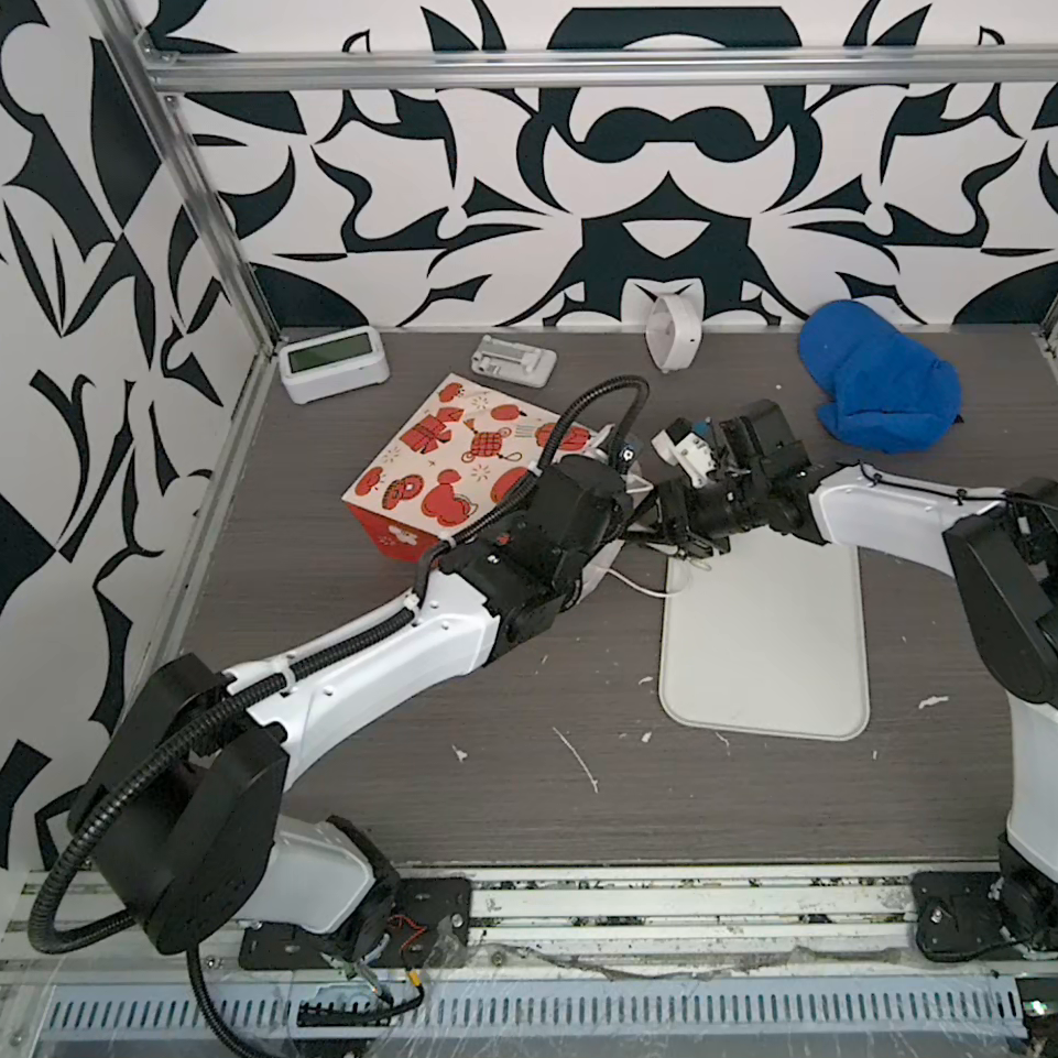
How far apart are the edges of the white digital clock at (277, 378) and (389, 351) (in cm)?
14.9
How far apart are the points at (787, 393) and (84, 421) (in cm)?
84.2
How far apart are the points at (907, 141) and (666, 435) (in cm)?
50.0
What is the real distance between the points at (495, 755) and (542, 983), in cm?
20.3
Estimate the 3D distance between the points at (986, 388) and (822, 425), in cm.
27.2
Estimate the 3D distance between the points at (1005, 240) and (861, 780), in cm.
74.3
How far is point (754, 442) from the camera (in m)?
0.81
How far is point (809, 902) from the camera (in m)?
0.76
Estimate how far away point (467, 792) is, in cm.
83.5
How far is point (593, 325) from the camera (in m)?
1.28
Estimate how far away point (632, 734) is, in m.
0.86
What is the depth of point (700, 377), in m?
1.17
